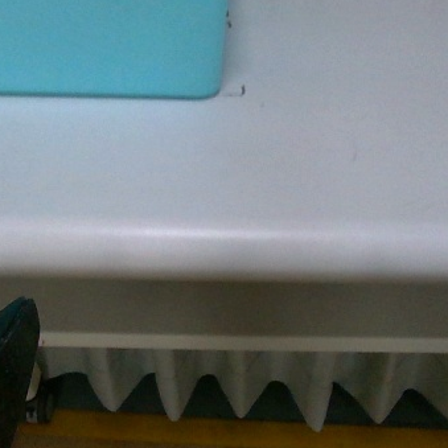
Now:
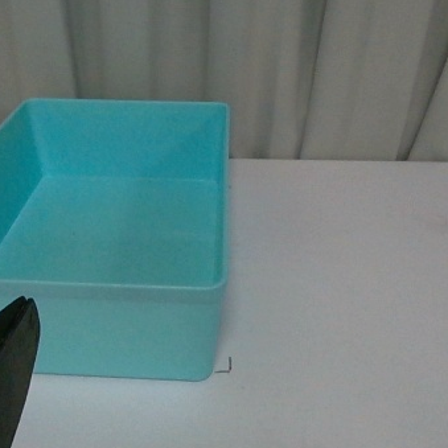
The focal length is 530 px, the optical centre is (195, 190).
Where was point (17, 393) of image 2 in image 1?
on the gripper
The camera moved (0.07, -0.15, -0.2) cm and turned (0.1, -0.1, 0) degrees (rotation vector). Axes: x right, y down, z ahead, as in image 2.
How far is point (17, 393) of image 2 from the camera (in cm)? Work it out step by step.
In image 1: it moves with the camera, so can't triangulate
Estimated depth: about 9.2 cm
